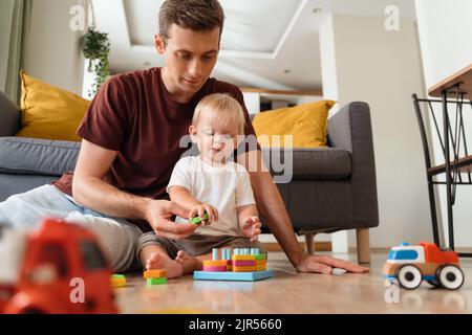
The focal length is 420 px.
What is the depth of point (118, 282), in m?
0.764
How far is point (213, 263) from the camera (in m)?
0.905
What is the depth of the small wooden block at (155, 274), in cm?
82.3
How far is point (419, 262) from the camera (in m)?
0.741
